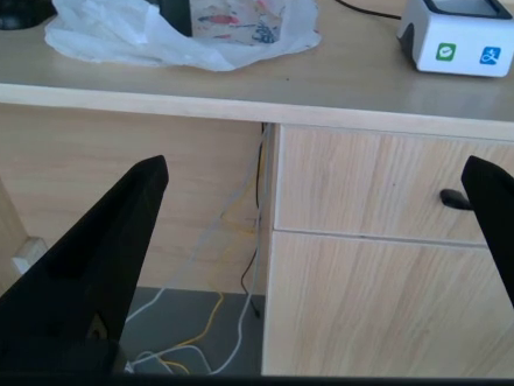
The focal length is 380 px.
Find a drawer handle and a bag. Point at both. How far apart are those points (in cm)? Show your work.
Drawer handle: at (455, 199), depth: about 37.1 cm
Bag: at (255, 8), depth: about 49.6 cm
Offset in the image plane: about 32.0 cm
Depth offset = 49.6 - 37.1 = 12.5 cm
Total distance = sqrt(offset in the image plane^2 + depth offset^2) = sqrt(32.0^2 + 12.5^2) = 34.4 cm
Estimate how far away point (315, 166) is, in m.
0.369
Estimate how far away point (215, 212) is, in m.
1.007
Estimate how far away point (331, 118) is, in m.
0.333
